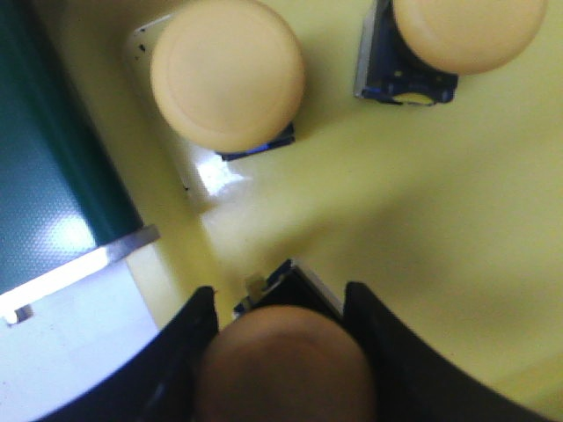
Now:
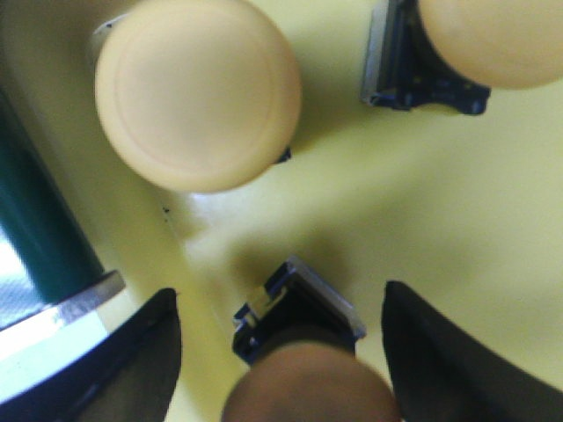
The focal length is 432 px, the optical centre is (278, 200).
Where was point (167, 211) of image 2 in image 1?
[187, 189]
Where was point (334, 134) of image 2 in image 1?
[331, 125]
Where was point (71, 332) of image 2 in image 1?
[100, 295]
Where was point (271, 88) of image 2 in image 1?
[282, 70]
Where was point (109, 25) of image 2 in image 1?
[142, 30]
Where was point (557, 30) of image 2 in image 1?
[497, 29]
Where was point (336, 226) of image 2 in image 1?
[332, 204]
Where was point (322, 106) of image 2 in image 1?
[321, 100]
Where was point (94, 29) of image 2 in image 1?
[130, 33]
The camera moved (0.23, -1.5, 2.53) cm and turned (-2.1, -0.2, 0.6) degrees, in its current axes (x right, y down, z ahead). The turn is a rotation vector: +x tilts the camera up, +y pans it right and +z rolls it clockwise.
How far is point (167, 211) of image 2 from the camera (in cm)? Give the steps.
Same point in image 1: (187, 189)
Lens distortion: small
Corrected for the turn = (187, 189) rotated by (2.1, 0.2, -0.6) degrees = (188, 174)
Shift in y = 174 − 211 = -37 px
Pixels from centre = 174 − 200 = -26 px
Depth = (focal length × move down − pixels from centre × move ahead) ÷ shift = (432 × (-1.5) − (-26) × 2.53) ÷ (-37) = (-648 − (-65.78)) ÷ (-37) = -582.22 ÷ (-37) = 15.7 cm
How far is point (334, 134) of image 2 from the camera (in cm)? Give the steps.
Same point in image 1: (331, 125)
Lens distortion: small
Corrected for the turn = (331, 125) rotated by (2.1, 0.2, -0.6) degrees = (332, 108)
Shift in y = 108 − 134 = -26 px
Pixels from centre = 108 − 200 = -92 px
Depth = (focal length × move down − pixels from centre × move ahead) ÷ shift = (432 × (-1.5) − (-92) × 2.53) ÷ (-26) = (-648 − (-232.76)) ÷ (-26) = -415.24 ÷ (-26) = 16.0 cm
